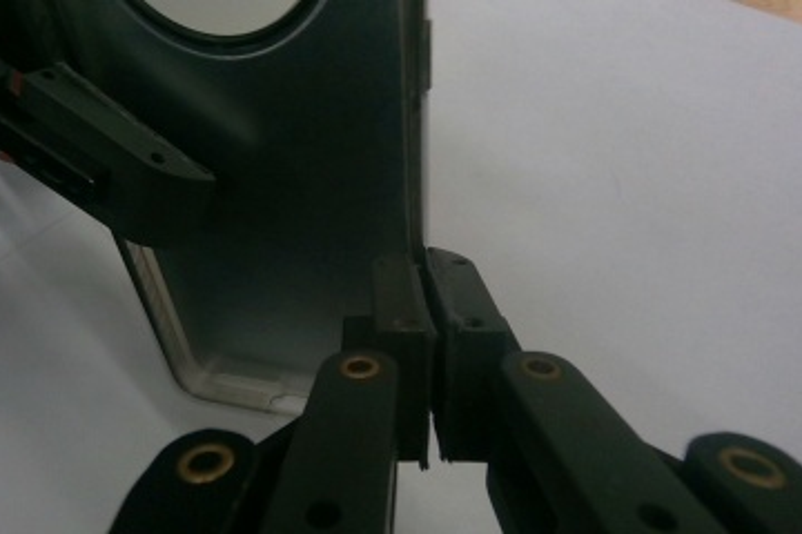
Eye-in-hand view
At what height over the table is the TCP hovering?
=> 98 mm
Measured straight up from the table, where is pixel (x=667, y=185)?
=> 0 mm
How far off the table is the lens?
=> 197 mm
